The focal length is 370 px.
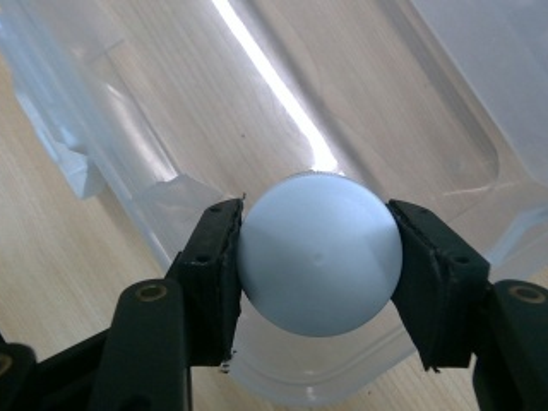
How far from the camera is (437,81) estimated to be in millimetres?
236

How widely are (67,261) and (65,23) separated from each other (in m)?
0.155

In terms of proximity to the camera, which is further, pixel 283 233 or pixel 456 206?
pixel 456 206

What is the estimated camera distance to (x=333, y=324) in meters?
0.087

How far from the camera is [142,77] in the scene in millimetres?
242

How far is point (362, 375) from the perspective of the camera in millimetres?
229

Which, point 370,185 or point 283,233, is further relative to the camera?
point 370,185

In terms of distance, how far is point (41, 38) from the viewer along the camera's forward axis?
0.245 meters

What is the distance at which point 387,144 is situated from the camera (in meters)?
0.235

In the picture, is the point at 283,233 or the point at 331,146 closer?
the point at 283,233

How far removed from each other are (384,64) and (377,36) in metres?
0.019

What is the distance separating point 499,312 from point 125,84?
0.801 feet

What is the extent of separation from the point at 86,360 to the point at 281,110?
0.198 meters

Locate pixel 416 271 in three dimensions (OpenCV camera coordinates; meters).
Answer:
(0.032, 0.015, 0.082)

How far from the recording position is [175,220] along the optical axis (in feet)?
0.780

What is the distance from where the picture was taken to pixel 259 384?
231 millimetres

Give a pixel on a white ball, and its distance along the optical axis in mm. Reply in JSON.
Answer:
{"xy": [317, 252], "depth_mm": 86}

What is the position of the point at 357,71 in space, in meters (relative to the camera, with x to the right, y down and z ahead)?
(0.053, -0.086, 0.238)
